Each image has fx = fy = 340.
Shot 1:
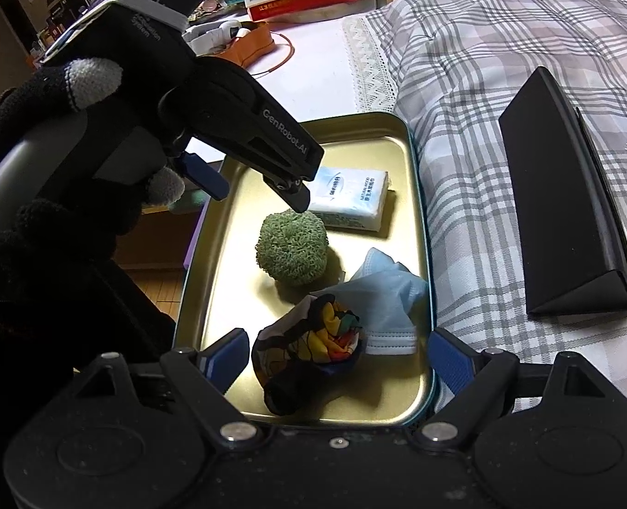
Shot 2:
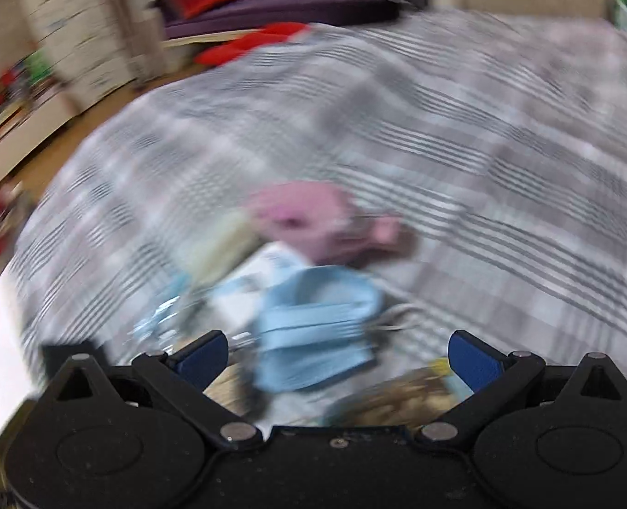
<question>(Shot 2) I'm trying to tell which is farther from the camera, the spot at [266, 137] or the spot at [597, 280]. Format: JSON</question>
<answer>{"answer": "spot at [266, 137]"}</answer>
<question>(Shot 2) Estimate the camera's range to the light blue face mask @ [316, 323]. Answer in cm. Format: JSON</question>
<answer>{"answer_cm": 19.5}</answer>
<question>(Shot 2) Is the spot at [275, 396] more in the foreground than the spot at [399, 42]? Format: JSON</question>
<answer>{"answer": true}</answer>
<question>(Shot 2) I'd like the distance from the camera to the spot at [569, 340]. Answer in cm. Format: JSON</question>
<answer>{"answer_cm": 18.2}</answer>
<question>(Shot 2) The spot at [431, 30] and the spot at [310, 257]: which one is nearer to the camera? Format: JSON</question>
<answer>{"answer": "spot at [310, 257]"}</answer>
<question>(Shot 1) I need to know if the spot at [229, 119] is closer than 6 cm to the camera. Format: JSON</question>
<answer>{"answer": false}</answer>
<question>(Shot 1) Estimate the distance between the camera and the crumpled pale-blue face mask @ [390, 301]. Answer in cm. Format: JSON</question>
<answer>{"answer_cm": 22.1}</answer>
